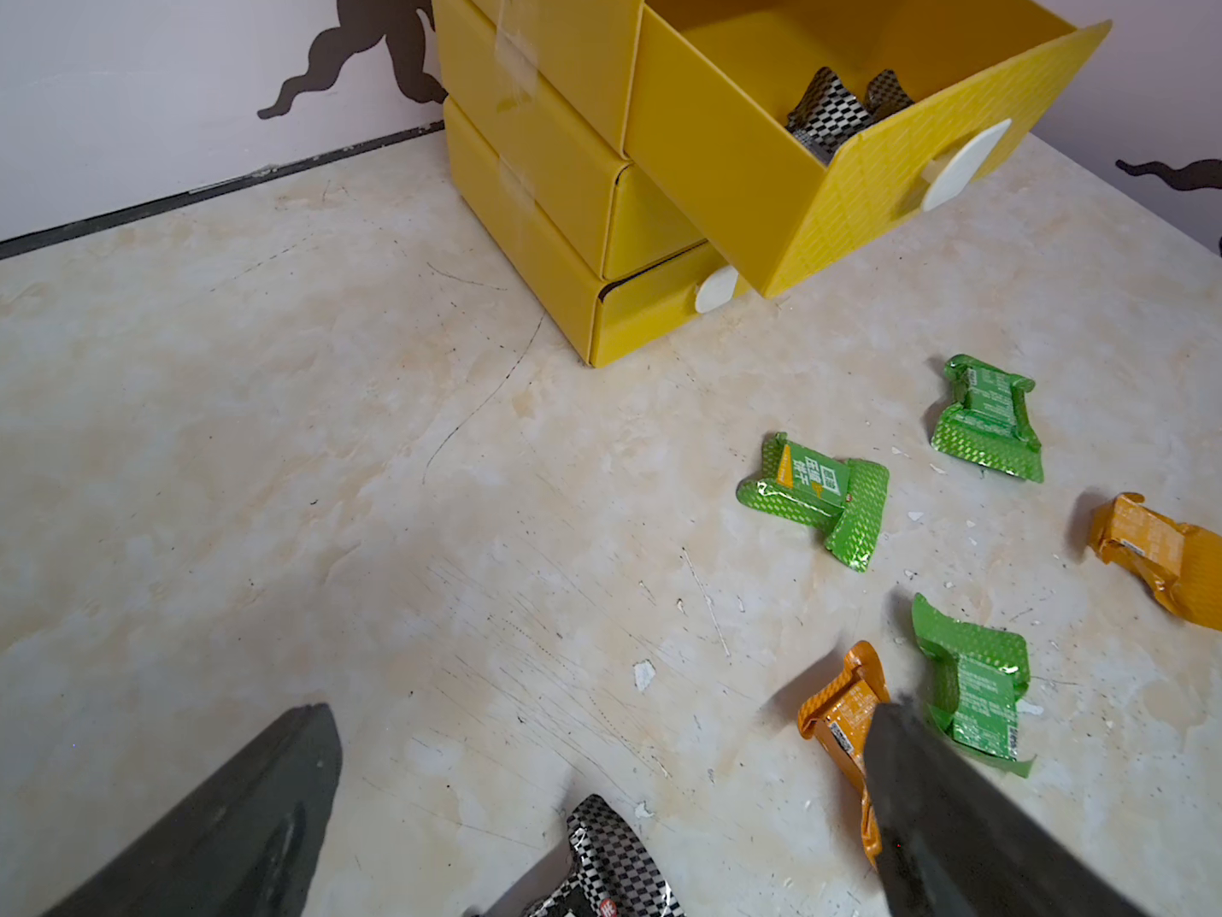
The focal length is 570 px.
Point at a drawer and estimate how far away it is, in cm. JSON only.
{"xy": [607, 207], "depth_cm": 28.3}
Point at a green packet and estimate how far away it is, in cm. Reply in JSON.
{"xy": [823, 491], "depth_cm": 33.8}
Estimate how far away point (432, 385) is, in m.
0.370
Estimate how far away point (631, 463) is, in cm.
35.7
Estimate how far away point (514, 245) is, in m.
0.401
